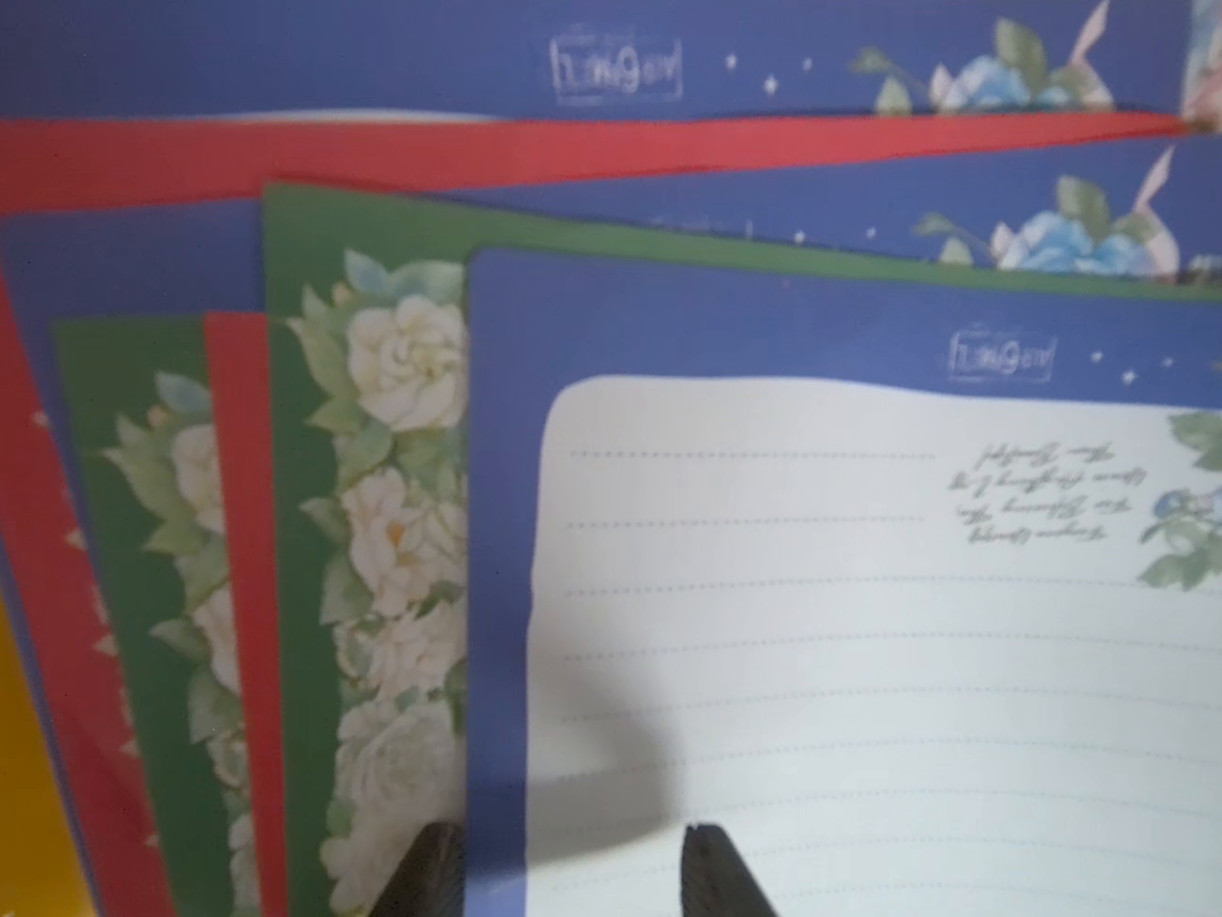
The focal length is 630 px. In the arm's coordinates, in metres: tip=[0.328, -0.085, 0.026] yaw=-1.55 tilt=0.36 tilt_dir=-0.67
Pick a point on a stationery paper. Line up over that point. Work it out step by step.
Stationery paper: at (961, 588)
Where the gripper would land: (556, 818)
Error right in the image ≈ 0.064 m
Error up in the image ≈ 0.035 m
Image right, in the arm's axes = (cos(yaw), sin(yaw)) = (cos(-1.55), sin(-1.55)) = (0.021, -1.000)
Image up, in the arm's axes = (-sin(yaw), cos(yaw)) = (1.000, 0.021)
Move = error right × image right + error up × image up = 0.064 × (0.021, -1.000) + 0.035 × (1.000, 0.021) = (0.036, -0.063) m
Target = tip + move = (0.328, -0.085) + (0.036, -0.063) = (0.364, -0.148) m
Distance to move = √(0.036² + (-0.063)²) = 0.073 m
Lined up before moving (within 0.02 m)? 0.073 ≥ 0.02, so no
